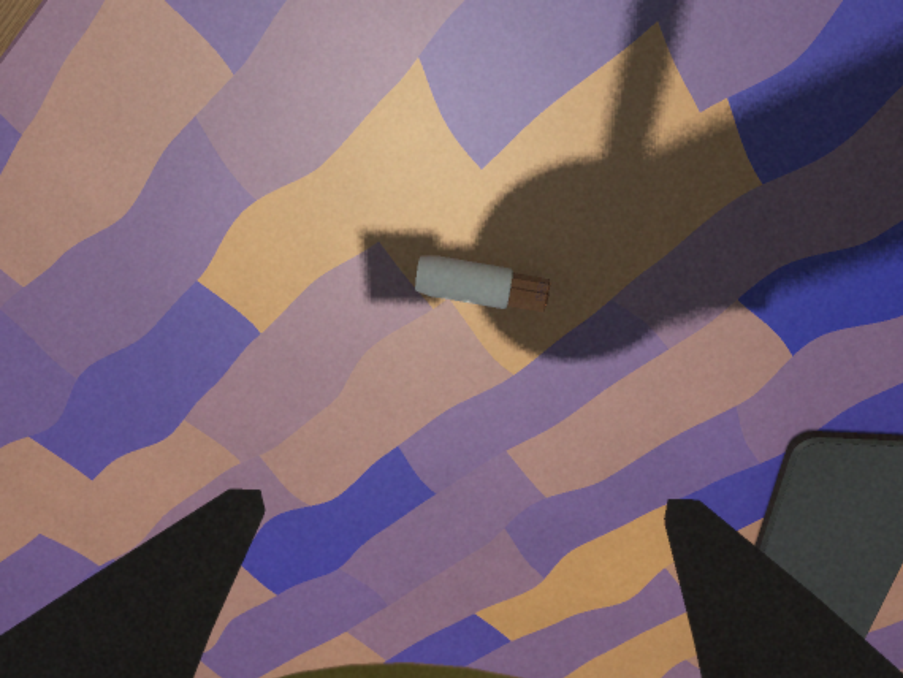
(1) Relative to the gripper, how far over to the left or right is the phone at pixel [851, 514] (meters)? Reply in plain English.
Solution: I'd say 0.171 m right.
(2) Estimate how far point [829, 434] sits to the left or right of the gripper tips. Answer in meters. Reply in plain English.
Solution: Estimate: 0.151 m right.
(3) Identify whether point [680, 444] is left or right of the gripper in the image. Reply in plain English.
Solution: Point [680, 444]? right.
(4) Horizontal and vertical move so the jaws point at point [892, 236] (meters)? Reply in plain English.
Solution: Move 0.154 m right and 0.024 m up to align with point [892, 236].
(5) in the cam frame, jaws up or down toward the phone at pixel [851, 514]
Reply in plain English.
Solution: Down, in its own frame.
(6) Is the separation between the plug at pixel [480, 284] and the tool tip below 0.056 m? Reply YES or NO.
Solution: NO.
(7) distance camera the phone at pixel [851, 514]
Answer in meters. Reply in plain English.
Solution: It's 0.286 m away.
